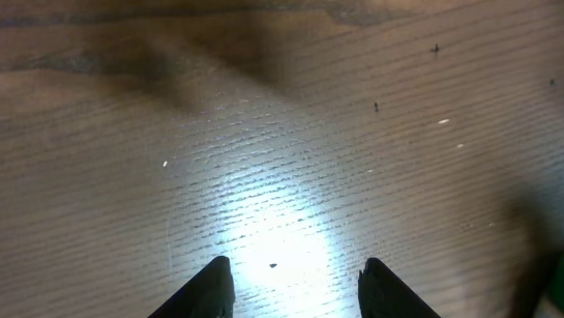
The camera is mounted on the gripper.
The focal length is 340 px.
**Question:** what depth is pixel 366,295 at
Give it in inches.
**Answer:** 3.4 in

**Question:** depth check: pixel 440,126 beyond pixel 392,13?
**Answer:** Yes

**Question:** Estimate the distance from the camera to pixel 236,273. Give it in inches.
**Answer:** 6.7 in

**Question:** Which sits closer to the camera, pixel 54,156 or pixel 545,46, in this frame?
**Answer:** Pixel 54,156

**Question:** Work out how far pixel 236,273 is from pixel 366,295. Give it in inches.
**Answer:** 3.9 in

